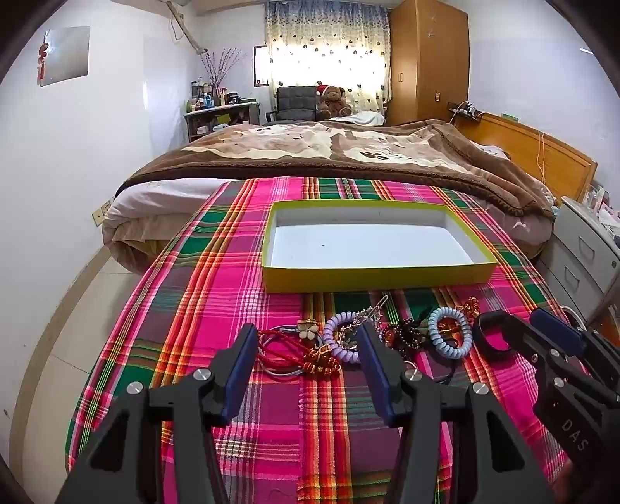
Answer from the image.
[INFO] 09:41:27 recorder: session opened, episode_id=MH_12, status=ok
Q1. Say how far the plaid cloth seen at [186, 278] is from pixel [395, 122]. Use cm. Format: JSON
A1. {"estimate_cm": 254.9}

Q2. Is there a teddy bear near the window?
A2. Yes, there is.

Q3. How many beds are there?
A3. There is one bed.

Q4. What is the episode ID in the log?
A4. The episode ID is MH_12.

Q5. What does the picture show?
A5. A bedroom seen past black gripper jaws, with a shallow box and a row of hair ties and bracelets on a plaid cloth in front of a bed.

